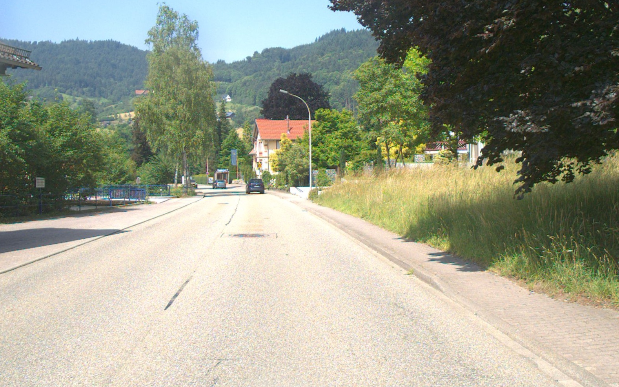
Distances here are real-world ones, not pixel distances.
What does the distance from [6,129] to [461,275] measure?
80.8ft

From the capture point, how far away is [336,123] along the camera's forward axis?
74.3 metres

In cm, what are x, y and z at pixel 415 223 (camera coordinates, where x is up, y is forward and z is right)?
(-70, 1568, 259)

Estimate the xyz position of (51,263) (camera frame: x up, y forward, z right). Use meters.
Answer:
(-1.31, 12.32, -5.06)

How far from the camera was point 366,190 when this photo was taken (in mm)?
26367

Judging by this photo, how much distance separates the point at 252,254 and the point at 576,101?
24.0 ft

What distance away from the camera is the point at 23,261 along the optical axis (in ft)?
41.4

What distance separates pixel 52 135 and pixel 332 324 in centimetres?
3062

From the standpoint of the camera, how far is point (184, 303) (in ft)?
25.6

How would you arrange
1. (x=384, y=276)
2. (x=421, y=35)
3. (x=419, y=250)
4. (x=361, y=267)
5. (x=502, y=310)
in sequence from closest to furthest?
(x=502, y=310)
(x=421, y=35)
(x=384, y=276)
(x=361, y=267)
(x=419, y=250)

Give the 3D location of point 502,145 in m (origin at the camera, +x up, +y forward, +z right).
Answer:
(0.70, 9.72, 2.93)

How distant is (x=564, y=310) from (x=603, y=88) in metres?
2.34

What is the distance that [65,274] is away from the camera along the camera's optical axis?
10692 mm

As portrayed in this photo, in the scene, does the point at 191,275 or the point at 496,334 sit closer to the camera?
the point at 496,334

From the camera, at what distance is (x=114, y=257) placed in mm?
12825

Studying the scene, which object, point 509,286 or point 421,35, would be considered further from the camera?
point 421,35

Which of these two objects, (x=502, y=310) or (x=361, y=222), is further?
(x=361, y=222)

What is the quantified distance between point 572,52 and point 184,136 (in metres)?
54.2

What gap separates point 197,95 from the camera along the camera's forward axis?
58971mm

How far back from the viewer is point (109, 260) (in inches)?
493

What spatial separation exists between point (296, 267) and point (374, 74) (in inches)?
1175

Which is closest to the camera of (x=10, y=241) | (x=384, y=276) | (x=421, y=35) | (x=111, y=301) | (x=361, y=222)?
(x=111, y=301)

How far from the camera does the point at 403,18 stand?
1088 cm
